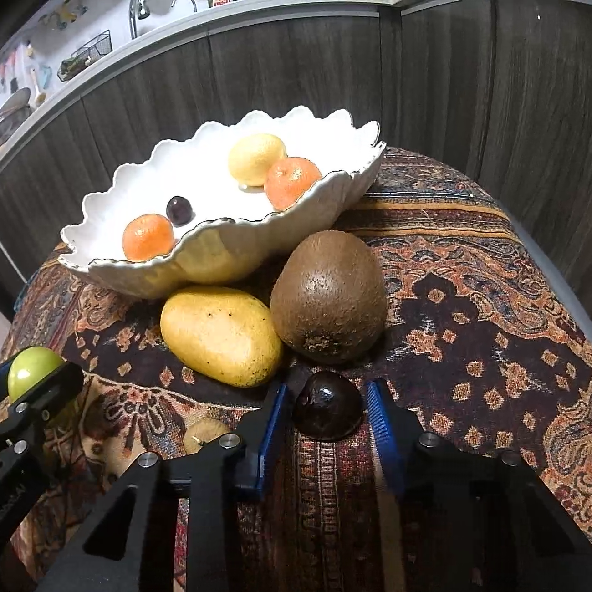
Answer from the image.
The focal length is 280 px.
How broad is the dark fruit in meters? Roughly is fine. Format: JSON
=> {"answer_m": 0.03}
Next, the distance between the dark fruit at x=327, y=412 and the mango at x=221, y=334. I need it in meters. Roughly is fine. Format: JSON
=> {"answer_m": 0.06}
